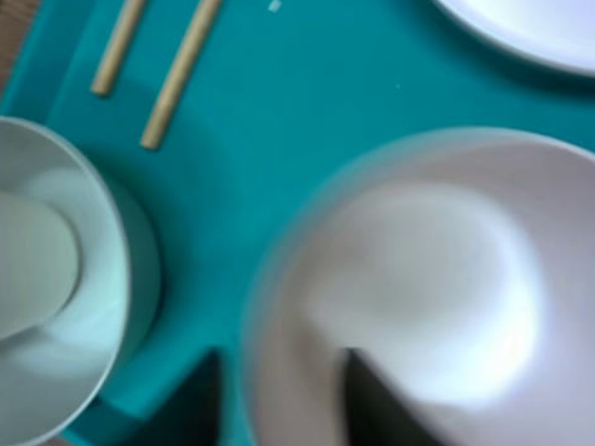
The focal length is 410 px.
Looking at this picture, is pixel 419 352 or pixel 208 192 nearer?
pixel 419 352

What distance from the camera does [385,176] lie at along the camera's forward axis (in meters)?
0.16

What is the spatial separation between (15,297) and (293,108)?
13.0 cm

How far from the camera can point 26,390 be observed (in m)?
0.16

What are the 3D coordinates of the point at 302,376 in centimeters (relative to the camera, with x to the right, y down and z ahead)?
(0.2, 6.0, 15.9)

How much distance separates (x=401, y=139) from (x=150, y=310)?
0.13 m

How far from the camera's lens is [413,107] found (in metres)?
0.17

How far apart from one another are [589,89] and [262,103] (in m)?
0.13

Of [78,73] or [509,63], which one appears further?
[78,73]

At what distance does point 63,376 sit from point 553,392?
18.9 centimetres

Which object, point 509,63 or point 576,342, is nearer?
point 576,342

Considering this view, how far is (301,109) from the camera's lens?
17.5 centimetres

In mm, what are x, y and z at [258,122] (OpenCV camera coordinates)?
(-17, -44, 178)

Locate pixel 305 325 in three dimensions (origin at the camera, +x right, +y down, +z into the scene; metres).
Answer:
(0.003, 0.041, 0.164)

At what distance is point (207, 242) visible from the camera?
0.587ft

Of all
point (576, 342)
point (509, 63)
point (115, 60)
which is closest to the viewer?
point (576, 342)

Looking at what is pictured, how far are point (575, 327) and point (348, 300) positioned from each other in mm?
77

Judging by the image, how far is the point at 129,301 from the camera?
0.13 meters

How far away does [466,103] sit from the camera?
0.17 metres

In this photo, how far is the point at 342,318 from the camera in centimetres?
16.2

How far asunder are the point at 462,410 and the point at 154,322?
5.14 inches

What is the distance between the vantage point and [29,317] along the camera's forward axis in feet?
0.51

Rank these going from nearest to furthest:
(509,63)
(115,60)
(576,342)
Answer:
1. (576,342)
2. (509,63)
3. (115,60)
